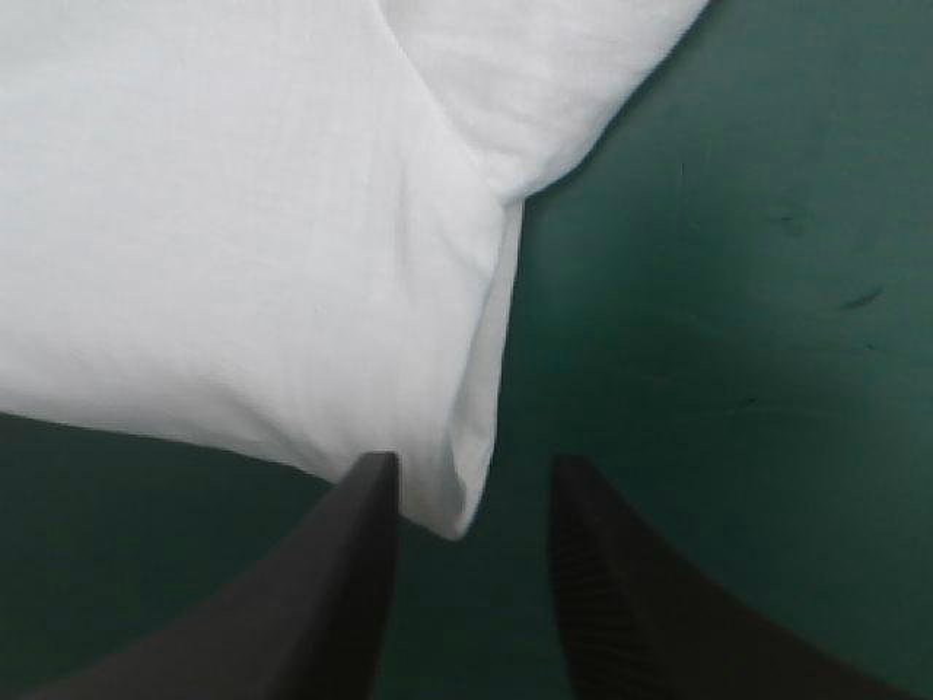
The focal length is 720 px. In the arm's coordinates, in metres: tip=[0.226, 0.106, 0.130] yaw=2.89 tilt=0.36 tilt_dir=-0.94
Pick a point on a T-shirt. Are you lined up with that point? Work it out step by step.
T-shirt: pixel (264, 196)
Going straight down, the gripper lands at: (533, 421)
Offset right in the picture ~ -0.066 m
Offset up in the picture ~ 0.053 m
Picture right, in the arm's axes = (cos(yaw), sin(yaw)) = (cos(2.89), sin(2.89)) = (-0.969, 0.249)
Picture up, in the arm's axes = (-sin(yaw), cos(yaw)) = (-0.249, -0.969)
Move = offset right * picture right + offset up * picture up = -0.066 * (-0.969, 0.249) + 0.053 * (-0.249, -0.969) = (0.051, -0.068) m
New position = tip + move = (0.226, 0.106) + (0.051, -0.068) = (0.277, 0.038) m
Length of the move = sqrt(0.051**2 + (-0.068)**2) = 0.085 m
Lined up (within 0.02 m)? 0.085 >= 0.02, so no
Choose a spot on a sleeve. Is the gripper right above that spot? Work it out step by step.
Sleeve: pixel (529, 76)
Going straight down, the gripper lands at: (533, 421)
Offset right in the picture ~ 0.001 m
Offset up in the picture ~ 0.078 m
Picture right, in the arm's axes = (cos(yaw), sin(yaw)) = (cos(2.89), sin(2.89)) = (-0.969, 0.249)
Picture up, in the arm's axes = (-sin(yaw), cos(yaw)) = (-0.249, -0.969)
Move = offset right * picture right + offset up * picture up = 0.001 * (-0.969, 0.249) + 0.078 * (-0.249, -0.969) = (-0.020, -0.075) m
New position = tip + move = (0.226, 0.106) + (-0.020, -0.075) = (0.206, 0.031) m
Length of the move = sqrt((-0.020)**2 + (-0.075)**2) = 0.078 m
Lined up (within 0.02 m)? 0.078 >= 0.02, so no
